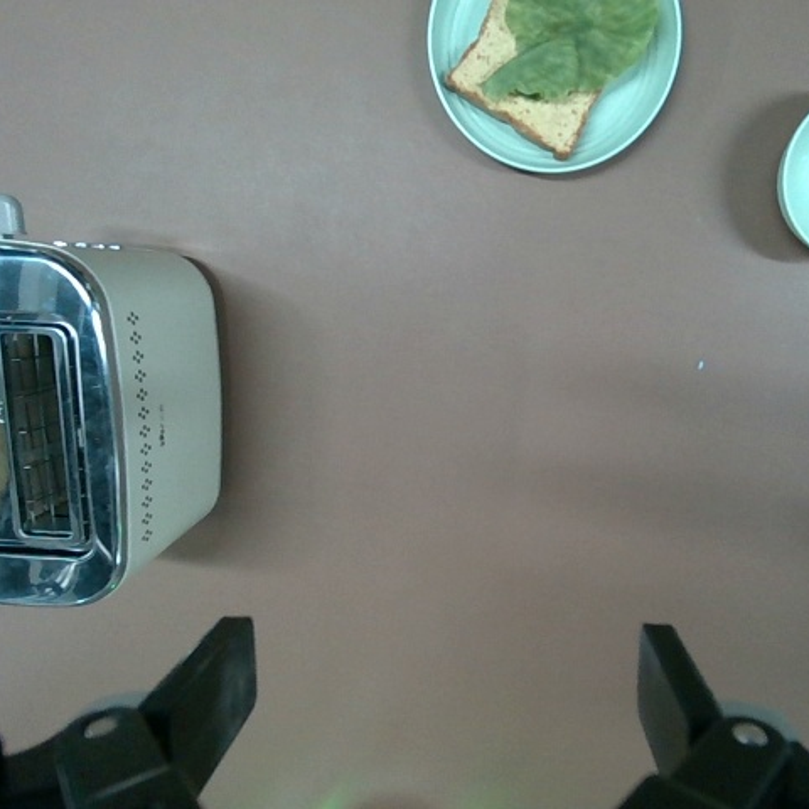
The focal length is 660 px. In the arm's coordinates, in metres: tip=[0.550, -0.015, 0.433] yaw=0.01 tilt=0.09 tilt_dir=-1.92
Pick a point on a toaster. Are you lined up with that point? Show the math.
Toaster: at (80, 423)
Going straight down, the gripper lands at: (492, 400)
Gap right in the image ≈ -0.270 m
Gap up in the image ≈ 0.014 m, after correcting for the viewing angle (in raw pixels, the point is below the landing spot)
Image right, in the arm's axes = (cos(yaw), sin(yaw)) = (cos(0.01), sin(0.01)) = (1.000, 0.010)
Image up, in the arm's axes = (-sin(yaw), cos(yaw)) = (-0.010, 1.000)
Move = gap right * image right + gap up * image up = -0.270 * (1.000, 0.010) + 0.014 * (-0.010, 1.000) = (-0.270, 0.011) m
New position = tip + move = (0.550, -0.015) + (-0.270, 0.011) = (0.280, -0.004) m
Length of the move = sqrt((-0.270)^2 + 0.011^2) = 0.270 m
Lined up (within 0.02 m)? 0.270 >= 0.02, so no
